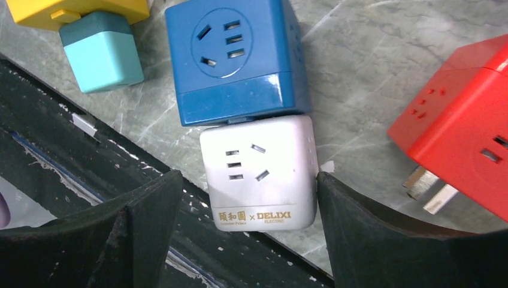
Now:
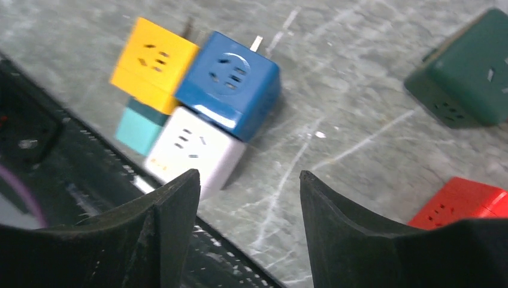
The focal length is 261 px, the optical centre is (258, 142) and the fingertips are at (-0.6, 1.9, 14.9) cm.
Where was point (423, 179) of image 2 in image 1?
[411, 61]
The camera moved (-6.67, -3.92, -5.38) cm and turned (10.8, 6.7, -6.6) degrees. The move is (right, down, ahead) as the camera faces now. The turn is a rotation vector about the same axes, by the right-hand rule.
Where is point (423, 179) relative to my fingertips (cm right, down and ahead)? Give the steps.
Same point in image 1: (411, 61)
Lens distortion: small
Corrected for the turn = (411, 61) rotated by (-10.8, -6.7, 6.6) degrees = (373, 130)
Parallax in x = 373 - 423 = -50 px
Pixels from centre = 373 - 258 = 115 px
Depth = (focal length × move right - pixels from centre × move ahead) / parallax = (261 × (-6.67) - 115 × (-5.38)) / (-50) = (-1740.87 - (-618.7)) / (-50) = -1122.17 / (-50) = 22.4 cm
Right of the camera ≈ 14.3 cm
Down from the camera ≈ 3.1 cm
From the fingertips = (right, down, depth) - fingertips = (14.3, 3.1, 22.4) - (-0.6, 1.9, 14.9) = (14.9, 1.2, 7.5) cm
Between the fingers? no
